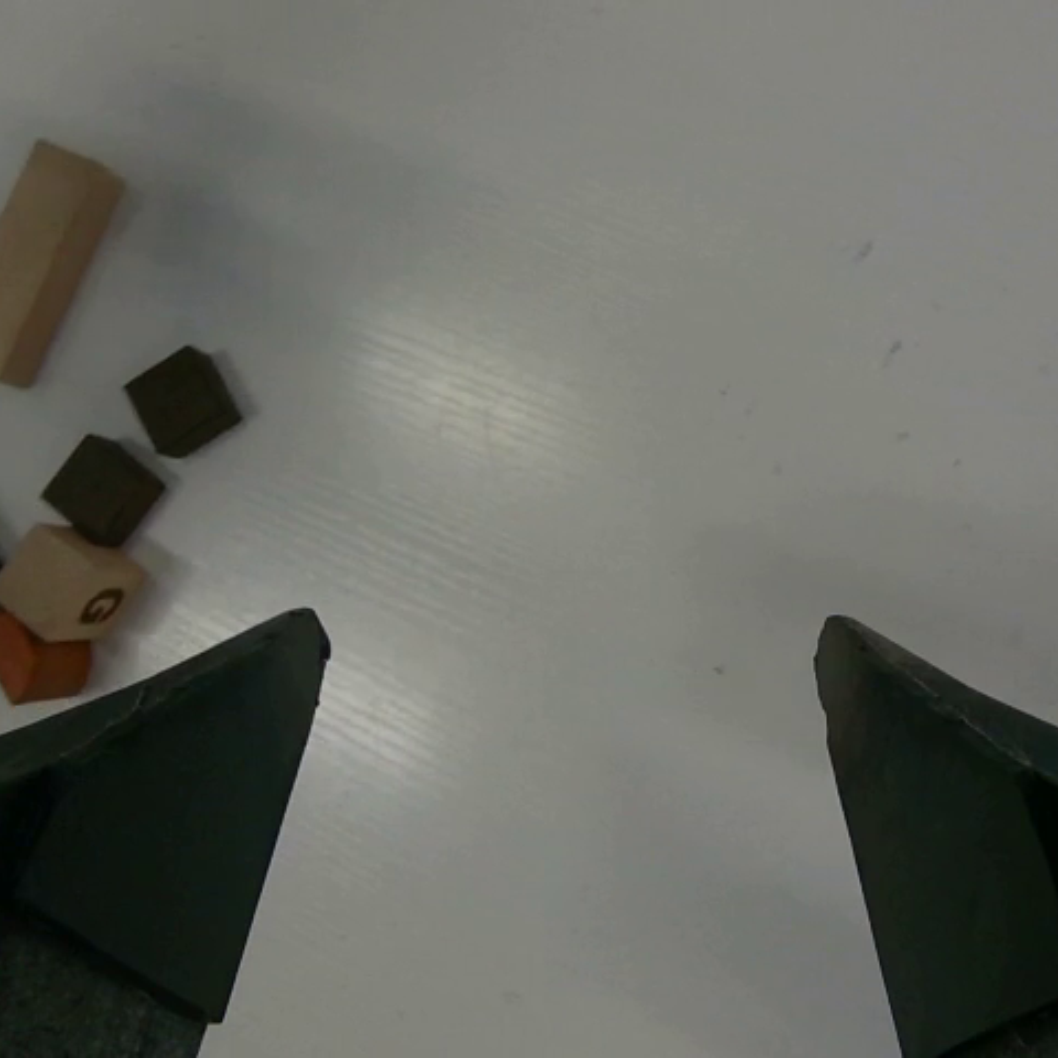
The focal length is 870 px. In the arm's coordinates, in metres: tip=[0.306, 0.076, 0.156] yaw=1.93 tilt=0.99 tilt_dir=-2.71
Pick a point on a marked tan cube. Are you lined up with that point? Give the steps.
Marked tan cube: pixel (69, 583)
Going straight down, the gripper lands at: (638, 624)
Gap right in the image ≈ -0.188 m
Gap up in the image ≈ 0.013 m
Image right, in the arm's axes = (cos(yaw), sin(yaw)) = (cos(1.93), sin(1.93)) = (-0.352, 0.936)
Image up, in the arm's axes = (-sin(yaw), cos(yaw)) = (-0.936, -0.352)
Move = gap right × image right + gap up × image up = -0.188 × (-0.352, 0.936) + 0.013 × (-0.936, -0.352) = (0.054, -0.181) m
New position = tip + move = (0.306, 0.076) + (0.054, -0.181) = (0.360, -0.105) m
Distance to move = √(0.054² + (-0.181)²) = 0.189 m
Lined up (within 0.02 m)? 0.189 ≥ 0.02, so no
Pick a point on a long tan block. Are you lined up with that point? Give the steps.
Long tan block: pixel (29, 263)
Going straight down, the gripper lands at: (638, 624)
Gap right in the image ≈ -0.221 m
Gap up in the image ≈ 0.131 m
Image right, in the arm's axes = (cos(yaw), sin(yaw)) = (cos(1.93), sin(1.93)) = (-0.352, 0.936)
Image up, in the arm's axes = (-sin(yaw), cos(yaw)) = (-0.936, -0.352)
Move = gap right × image right + gap up × image up = -0.221 × (-0.352, 0.936) + 0.131 × (-0.936, -0.352) = (-0.045, -0.253) m
New position = tip + move = (0.306, 0.076) + (-0.045, -0.253) = (0.261, -0.177) m
Distance to move = √((-0.045)² + (-0.253)²) = 0.257 m
Lined up (within 0.02 m)? 0.257 ≥ 0.02, so no
